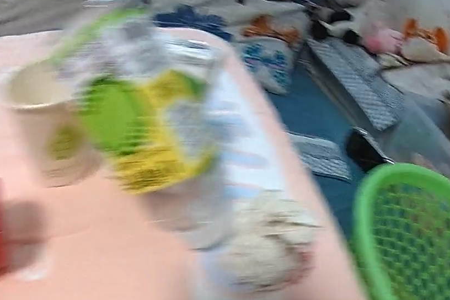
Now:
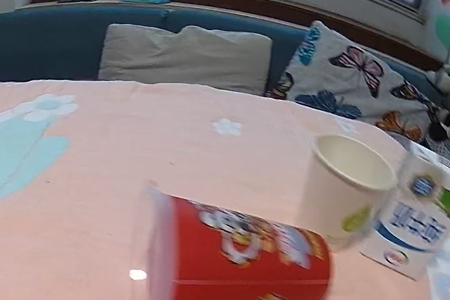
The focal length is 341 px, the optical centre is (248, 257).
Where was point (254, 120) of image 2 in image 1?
[44, 58]
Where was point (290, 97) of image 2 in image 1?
[144, 19]
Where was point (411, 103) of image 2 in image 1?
[285, 5]
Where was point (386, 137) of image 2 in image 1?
[210, 38]
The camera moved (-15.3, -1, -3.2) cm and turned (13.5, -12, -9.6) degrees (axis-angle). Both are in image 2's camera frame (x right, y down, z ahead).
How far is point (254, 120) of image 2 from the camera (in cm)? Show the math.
In image 1: (44, 58)
Lens distortion: too large to triangulate
Estimated depth ≈ 44.9 cm
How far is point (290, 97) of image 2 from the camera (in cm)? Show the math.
In image 1: (144, 19)
Lens distortion: too large to triangulate
Estimated depth ≈ 105.5 cm
